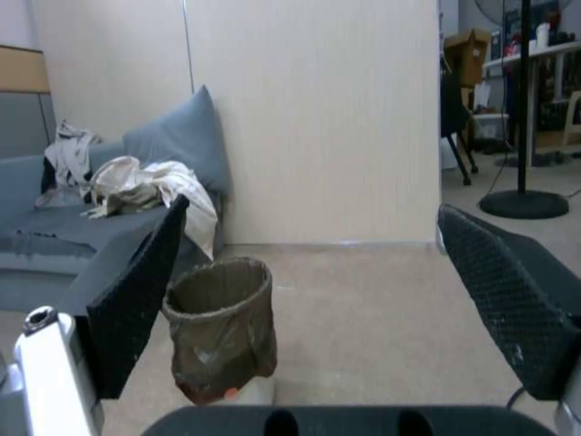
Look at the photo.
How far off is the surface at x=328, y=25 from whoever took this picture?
138.5 cm.
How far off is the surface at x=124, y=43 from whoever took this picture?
179.0 cm.
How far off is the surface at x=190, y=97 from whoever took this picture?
155.1 cm.
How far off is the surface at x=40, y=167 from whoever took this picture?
190.5 cm.
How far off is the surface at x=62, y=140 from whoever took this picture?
194.0 cm.
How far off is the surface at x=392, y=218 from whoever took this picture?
145.6 cm.
